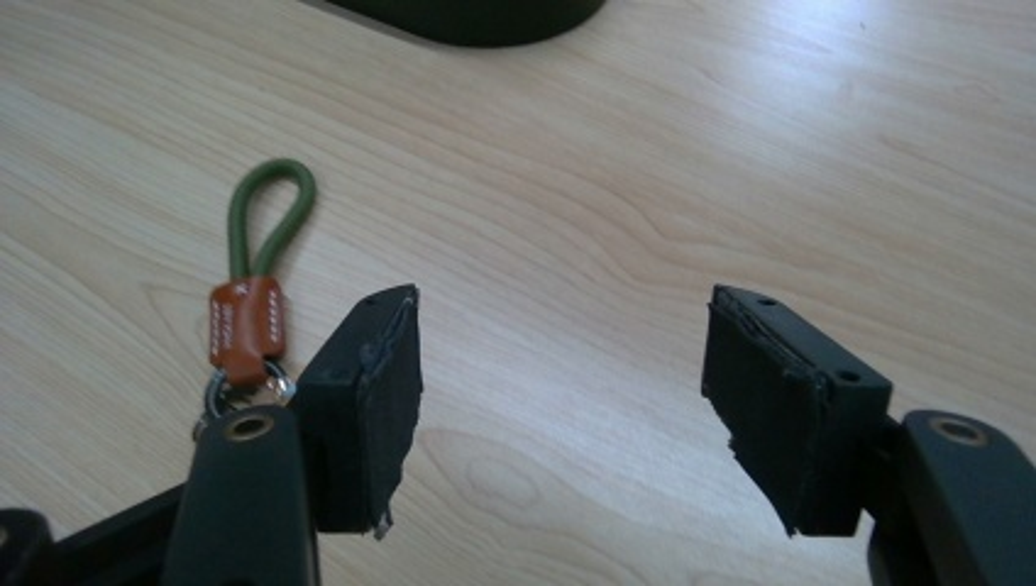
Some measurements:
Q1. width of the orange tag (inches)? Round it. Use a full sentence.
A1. The orange tag is roughly 1 inch across.

